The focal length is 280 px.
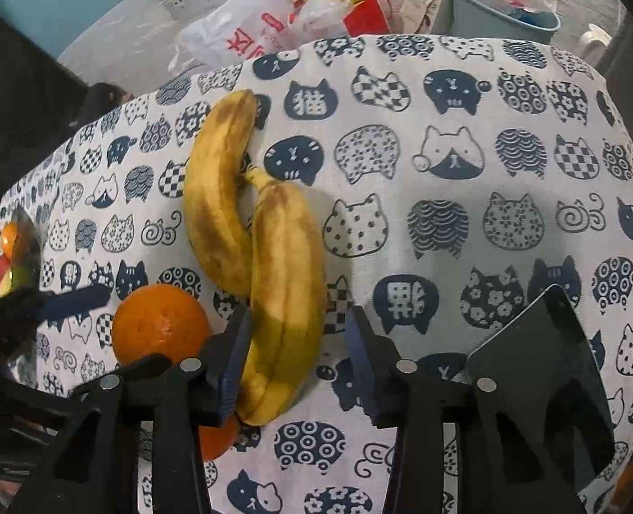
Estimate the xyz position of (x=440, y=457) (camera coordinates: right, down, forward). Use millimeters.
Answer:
(28, 45, 45)

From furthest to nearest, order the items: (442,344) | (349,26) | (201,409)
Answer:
(349,26) > (442,344) > (201,409)

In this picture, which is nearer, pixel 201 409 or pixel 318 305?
pixel 201 409

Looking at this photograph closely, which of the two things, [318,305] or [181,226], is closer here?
[318,305]

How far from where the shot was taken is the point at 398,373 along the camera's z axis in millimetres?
75

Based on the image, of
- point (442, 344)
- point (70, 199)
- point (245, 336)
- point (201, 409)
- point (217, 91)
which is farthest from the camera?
point (70, 199)

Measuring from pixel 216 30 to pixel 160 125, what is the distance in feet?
1.437

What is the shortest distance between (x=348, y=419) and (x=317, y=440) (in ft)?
0.074

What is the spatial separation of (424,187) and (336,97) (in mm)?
81

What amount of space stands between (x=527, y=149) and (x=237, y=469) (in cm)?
27.7

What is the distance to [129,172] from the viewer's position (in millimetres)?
204

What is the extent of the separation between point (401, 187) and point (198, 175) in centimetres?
12.0

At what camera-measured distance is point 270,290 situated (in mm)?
118

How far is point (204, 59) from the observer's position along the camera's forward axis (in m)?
0.486

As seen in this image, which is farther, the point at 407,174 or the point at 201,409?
the point at 407,174

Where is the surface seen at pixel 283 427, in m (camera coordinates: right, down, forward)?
(-0.018, 0.102, 0.142)

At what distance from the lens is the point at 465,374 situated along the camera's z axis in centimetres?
12.7

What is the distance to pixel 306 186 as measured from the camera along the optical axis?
0.170m

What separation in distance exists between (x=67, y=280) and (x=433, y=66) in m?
0.371

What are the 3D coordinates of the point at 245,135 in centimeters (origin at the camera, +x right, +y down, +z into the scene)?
(-4.6, -8.0, 16.6)

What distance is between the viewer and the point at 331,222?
0.534 feet

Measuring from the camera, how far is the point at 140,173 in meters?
0.202

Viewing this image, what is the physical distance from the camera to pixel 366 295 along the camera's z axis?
0.146m
